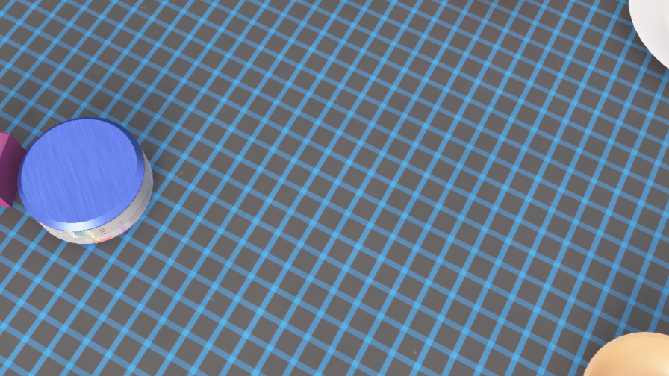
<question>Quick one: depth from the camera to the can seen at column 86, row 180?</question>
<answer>482 millimetres</answer>
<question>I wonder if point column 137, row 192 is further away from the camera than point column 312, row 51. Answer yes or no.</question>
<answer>no</answer>
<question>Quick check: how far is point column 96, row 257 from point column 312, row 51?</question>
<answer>223 millimetres</answer>
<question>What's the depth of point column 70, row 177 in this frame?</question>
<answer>483 millimetres</answer>
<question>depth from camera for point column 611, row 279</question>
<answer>493 millimetres</answer>
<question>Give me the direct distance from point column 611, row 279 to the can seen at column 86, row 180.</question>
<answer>361 millimetres</answer>
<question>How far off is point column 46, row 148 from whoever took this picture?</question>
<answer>491 millimetres</answer>
